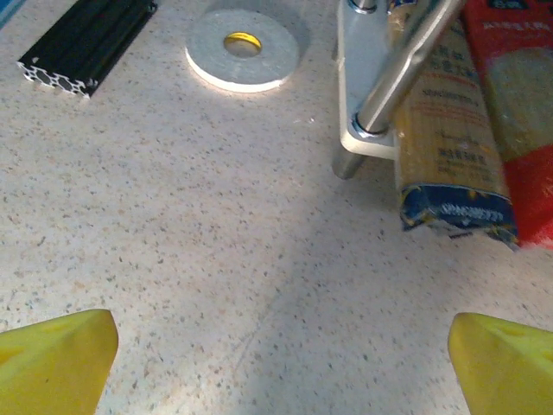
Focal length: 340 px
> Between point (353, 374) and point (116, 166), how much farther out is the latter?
42 mm
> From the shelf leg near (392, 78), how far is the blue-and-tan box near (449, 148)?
63 mm
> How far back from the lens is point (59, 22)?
317 mm
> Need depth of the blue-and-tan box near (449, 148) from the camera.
229 mm
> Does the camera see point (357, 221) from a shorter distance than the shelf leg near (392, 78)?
no
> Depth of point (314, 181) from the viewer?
308 mm
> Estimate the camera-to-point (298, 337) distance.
243 mm
